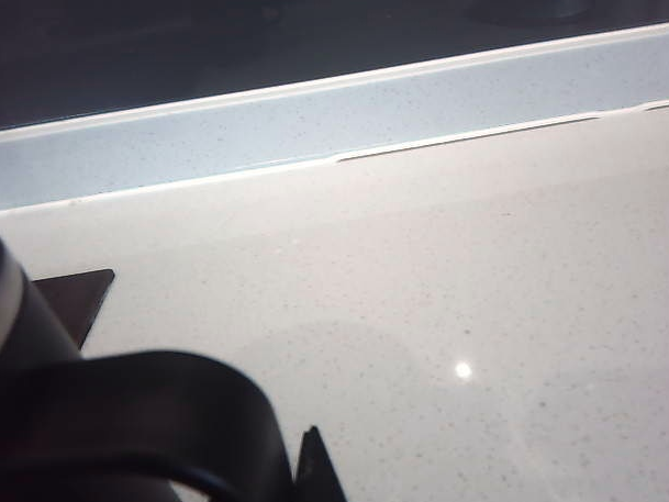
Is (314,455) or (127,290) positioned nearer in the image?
(314,455)

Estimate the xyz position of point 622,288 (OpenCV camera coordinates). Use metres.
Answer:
(0.128, 0.017, 0.222)

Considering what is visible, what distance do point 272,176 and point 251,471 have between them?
1.032 feet

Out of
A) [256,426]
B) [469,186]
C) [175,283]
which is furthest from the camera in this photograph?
[469,186]

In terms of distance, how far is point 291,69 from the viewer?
350 millimetres

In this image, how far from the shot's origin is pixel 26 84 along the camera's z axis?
1.117 ft

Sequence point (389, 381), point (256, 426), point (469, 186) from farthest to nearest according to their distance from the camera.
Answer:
point (469, 186) > point (389, 381) > point (256, 426)

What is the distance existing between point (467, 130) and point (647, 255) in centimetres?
16.9

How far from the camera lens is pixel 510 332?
20.9 cm

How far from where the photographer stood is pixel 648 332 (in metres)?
0.200

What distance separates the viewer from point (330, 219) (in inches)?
11.98

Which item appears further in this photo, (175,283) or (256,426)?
(175,283)

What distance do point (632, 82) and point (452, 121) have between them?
0.439 feet

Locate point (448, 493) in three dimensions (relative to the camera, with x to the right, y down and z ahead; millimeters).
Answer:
(35, 75, 155)

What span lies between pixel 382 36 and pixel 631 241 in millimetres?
206

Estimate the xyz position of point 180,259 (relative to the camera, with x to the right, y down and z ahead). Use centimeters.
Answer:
(-8.8, 0.5, 28.7)

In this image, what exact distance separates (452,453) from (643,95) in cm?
33.3

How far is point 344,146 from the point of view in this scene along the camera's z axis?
1.205 ft

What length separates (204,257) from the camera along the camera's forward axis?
0.938 feet

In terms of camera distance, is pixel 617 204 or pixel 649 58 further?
pixel 649 58

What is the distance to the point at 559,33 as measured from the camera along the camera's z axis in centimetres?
35.6

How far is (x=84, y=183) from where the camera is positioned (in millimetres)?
363
